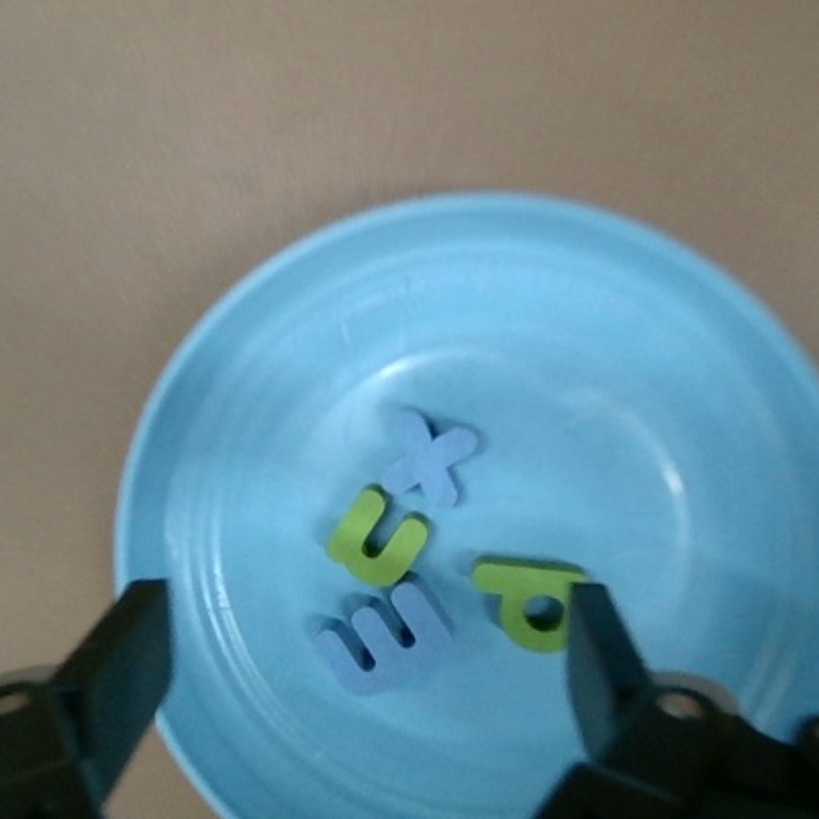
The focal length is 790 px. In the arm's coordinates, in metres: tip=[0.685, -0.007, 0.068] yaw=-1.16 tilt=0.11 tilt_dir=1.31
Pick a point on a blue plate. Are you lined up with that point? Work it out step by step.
Blue plate: pixel (666, 452)
Where the gripper would land: (399, 551)
Gap right in the image ≈ 0.075 m
Gap up in the image ≈ 0.027 m
Image right, in the arm's axes = (cos(yaw), sin(yaw)) = (cos(-1.16), sin(-1.16)) = (0.399, -0.917)
Image up, in the arm's axes = (-sin(yaw), cos(yaw)) = (0.917, 0.399)
Move = gap right × image right + gap up × image up = 0.075 × (0.399, -0.917) + 0.027 × (0.917, 0.399) = (0.055, -0.058) m
New position = tip + move = (0.685, -0.007) + (0.055, -0.058) = (0.740, -0.065) m
Distance to move = √(0.055² + (-0.058)²) = 0.080 m
Lined up (within 0.02 m)? 0.080 ≥ 0.02, so no
